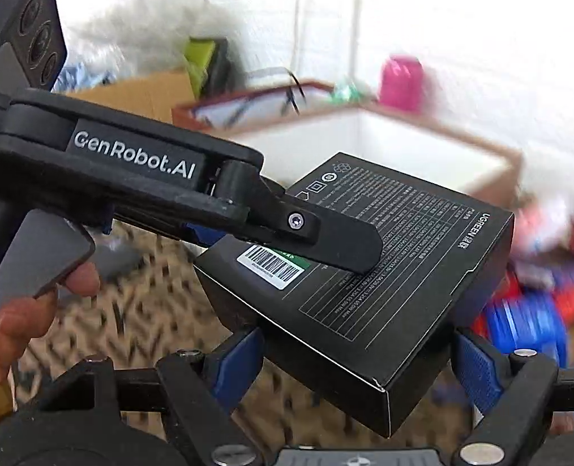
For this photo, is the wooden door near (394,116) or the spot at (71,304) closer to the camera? Not found
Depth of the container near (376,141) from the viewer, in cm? 58.9cm
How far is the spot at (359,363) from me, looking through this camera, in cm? 11.3cm
